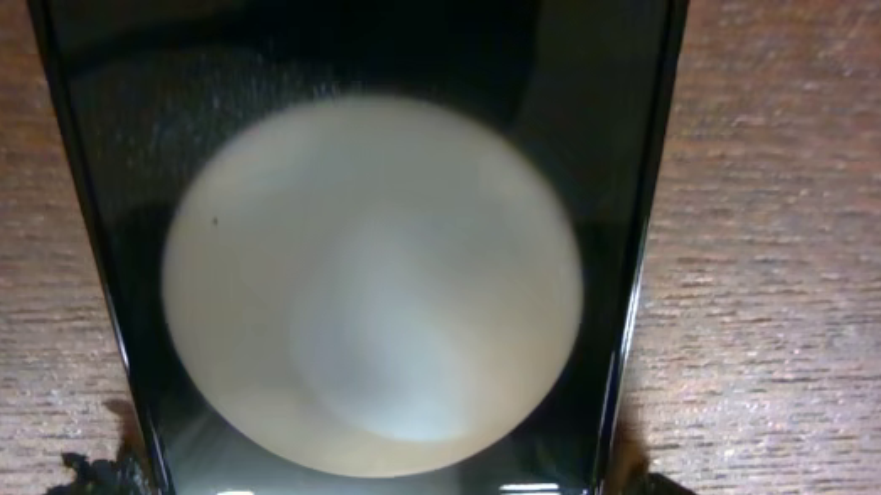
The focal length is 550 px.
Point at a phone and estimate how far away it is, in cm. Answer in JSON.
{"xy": [170, 69], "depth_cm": 6.8}
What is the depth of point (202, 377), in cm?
8.4
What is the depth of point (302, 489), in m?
0.093
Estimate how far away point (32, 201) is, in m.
0.079
